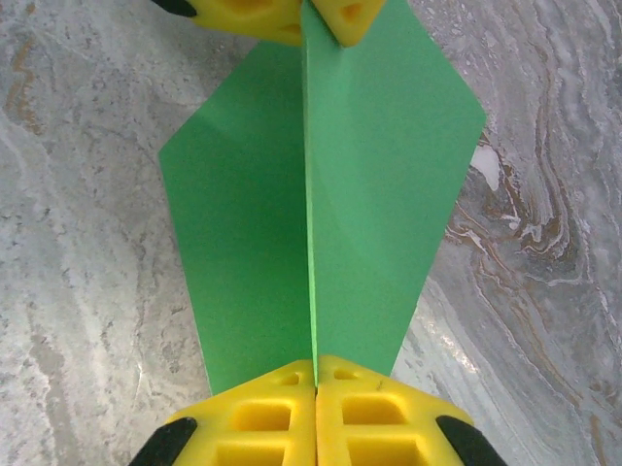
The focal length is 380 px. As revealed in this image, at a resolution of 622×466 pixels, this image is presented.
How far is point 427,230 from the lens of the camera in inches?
5.52

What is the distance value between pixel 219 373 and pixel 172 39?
11.4 centimetres

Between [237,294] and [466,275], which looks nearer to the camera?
[237,294]

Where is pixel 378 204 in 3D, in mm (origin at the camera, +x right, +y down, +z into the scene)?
(22, -10, 128)

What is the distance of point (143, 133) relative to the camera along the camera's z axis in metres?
0.120

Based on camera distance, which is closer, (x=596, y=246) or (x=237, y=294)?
(x=237, y=294)

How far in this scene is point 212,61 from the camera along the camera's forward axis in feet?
0.446

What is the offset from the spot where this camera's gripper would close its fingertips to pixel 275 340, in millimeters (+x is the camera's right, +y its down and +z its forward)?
(-12, -5, 16)

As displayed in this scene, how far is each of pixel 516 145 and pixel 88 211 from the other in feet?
0.572

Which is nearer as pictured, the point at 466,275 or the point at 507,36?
the point at 466,275

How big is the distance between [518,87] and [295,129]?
12.8cm

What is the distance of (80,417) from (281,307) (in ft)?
0.187

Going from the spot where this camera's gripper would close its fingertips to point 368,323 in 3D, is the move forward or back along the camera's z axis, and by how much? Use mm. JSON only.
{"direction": "forward", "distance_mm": 24}

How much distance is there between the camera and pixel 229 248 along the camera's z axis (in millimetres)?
114

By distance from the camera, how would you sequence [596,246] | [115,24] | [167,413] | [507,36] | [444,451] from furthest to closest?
[507,36], [596,246], [115,24], [167,413], [444,451]

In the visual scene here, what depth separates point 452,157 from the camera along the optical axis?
0.156m

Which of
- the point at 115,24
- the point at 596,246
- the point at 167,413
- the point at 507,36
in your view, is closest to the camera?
the point at 167,413

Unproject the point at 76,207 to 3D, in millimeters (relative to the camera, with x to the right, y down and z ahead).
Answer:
(-67, -7, 107)

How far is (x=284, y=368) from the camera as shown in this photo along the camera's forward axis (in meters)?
0.084

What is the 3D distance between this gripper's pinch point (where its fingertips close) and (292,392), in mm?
22

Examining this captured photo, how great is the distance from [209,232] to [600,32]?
0.264 m

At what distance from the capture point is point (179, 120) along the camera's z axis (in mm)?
125

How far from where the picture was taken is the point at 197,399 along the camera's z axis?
10.2 centimetres

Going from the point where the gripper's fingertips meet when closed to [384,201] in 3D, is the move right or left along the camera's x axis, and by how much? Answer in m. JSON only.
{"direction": "right", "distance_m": 0.023}

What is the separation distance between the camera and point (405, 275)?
130mm

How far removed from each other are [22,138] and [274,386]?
10.1cm

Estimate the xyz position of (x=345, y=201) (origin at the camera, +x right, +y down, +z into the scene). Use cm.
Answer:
(1.0, -1.0, 11.8)
